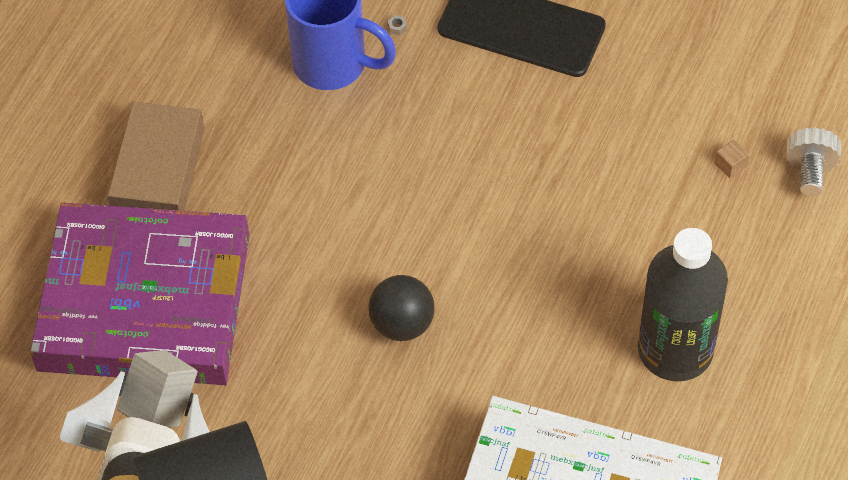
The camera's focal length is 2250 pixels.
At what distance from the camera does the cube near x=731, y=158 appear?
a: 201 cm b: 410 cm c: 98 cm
a: 201 cm
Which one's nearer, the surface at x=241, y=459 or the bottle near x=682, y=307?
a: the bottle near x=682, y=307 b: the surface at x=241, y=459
b: the surface at x=241, y=459
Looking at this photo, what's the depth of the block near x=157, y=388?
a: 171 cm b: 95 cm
a: 171 cm
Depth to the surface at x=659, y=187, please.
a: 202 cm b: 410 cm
a: 202 cm
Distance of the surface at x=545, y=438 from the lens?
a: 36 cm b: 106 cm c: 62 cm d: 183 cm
d: 183 cm
